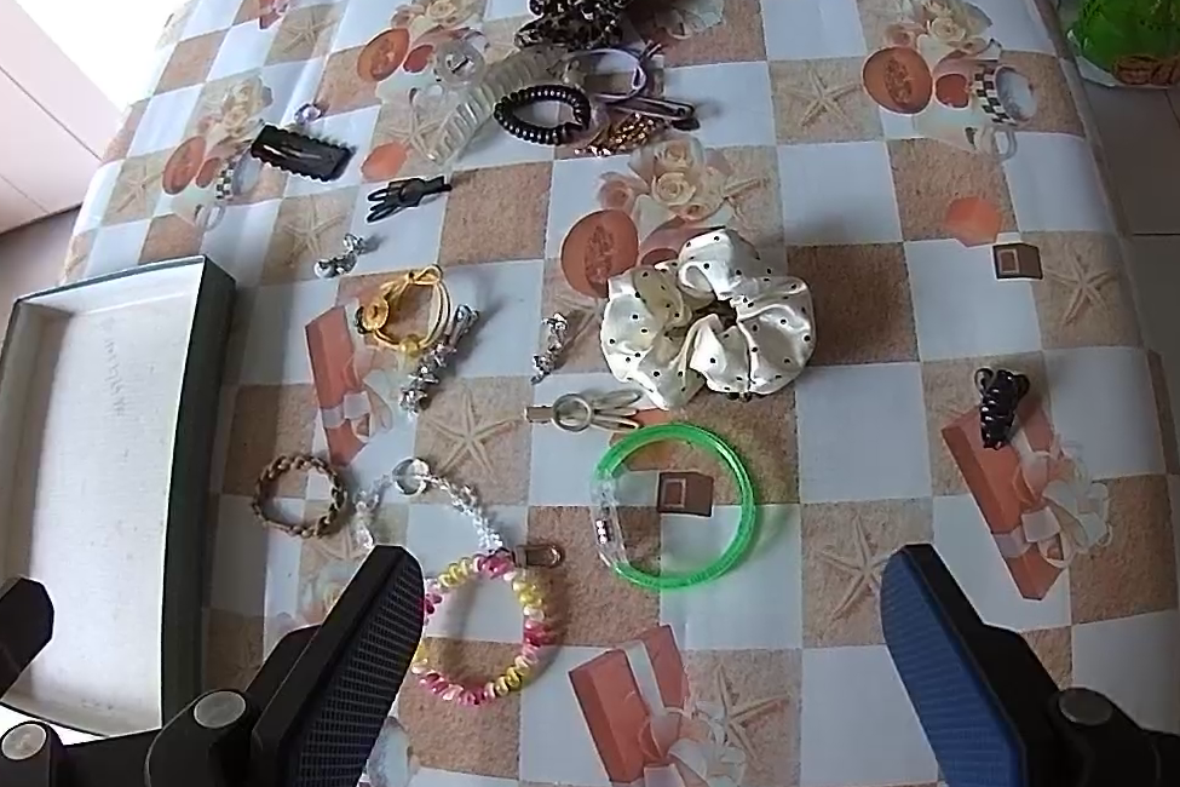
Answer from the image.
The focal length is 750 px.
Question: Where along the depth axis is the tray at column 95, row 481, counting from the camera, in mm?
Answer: 380 millimeters.

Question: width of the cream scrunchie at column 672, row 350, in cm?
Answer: 9.5 centimeters.

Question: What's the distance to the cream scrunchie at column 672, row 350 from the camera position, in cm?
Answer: 33.8 centimeters.

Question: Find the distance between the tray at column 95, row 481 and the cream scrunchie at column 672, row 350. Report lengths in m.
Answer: 0.379 meters.

